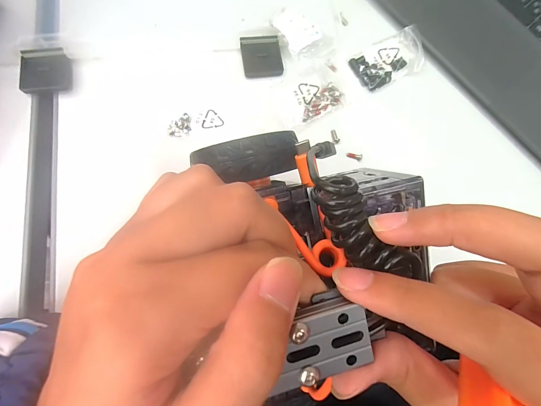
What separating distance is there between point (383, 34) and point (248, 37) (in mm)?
139

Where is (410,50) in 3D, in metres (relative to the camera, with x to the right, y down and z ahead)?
(0.140, -0.152, 0.278)

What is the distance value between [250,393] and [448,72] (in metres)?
0.33

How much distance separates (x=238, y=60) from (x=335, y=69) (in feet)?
0.31

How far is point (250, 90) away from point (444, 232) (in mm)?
213

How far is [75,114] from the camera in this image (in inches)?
9.83

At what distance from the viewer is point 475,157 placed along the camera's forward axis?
0.28m

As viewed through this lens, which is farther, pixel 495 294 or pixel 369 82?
pixel 369 82

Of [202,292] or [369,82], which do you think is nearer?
[202,292]

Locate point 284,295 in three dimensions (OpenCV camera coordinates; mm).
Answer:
(4, 27, 80)

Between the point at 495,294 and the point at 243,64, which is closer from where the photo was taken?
the point at 495,294

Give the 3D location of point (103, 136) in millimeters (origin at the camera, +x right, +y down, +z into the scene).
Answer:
(-149, -60, 250)

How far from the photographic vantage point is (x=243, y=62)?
26.9 cm

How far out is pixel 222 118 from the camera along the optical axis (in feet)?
0.82

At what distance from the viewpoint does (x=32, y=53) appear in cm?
24.7

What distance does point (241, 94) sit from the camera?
0.25m

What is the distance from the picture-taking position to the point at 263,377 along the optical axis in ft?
0.22

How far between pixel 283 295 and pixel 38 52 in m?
0.31

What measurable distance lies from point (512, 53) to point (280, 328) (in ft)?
1.22

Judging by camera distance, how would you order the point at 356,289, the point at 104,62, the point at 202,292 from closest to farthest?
the point at 202,292 → the point at 356,289 → the point at 104,62

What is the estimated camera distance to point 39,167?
0.779 feet

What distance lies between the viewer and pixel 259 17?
278 mm

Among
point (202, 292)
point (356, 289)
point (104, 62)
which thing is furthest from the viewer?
point (104, 62)
